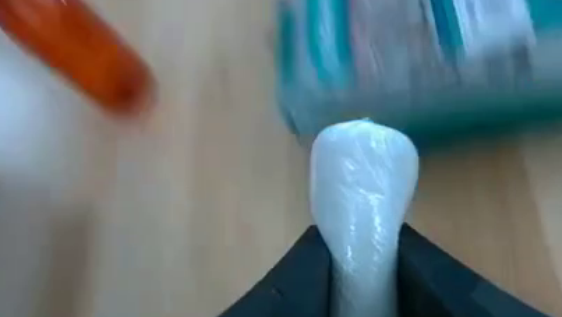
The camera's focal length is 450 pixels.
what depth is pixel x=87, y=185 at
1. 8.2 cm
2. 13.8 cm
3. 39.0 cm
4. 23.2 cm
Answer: 4
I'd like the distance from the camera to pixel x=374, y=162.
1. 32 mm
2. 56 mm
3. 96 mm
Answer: 3
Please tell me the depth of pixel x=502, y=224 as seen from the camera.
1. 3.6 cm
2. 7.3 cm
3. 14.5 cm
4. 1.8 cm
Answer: 3
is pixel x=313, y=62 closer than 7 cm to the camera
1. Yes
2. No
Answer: 2
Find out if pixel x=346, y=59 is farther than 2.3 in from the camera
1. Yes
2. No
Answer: 1
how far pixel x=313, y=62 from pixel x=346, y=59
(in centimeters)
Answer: 1.2 cm
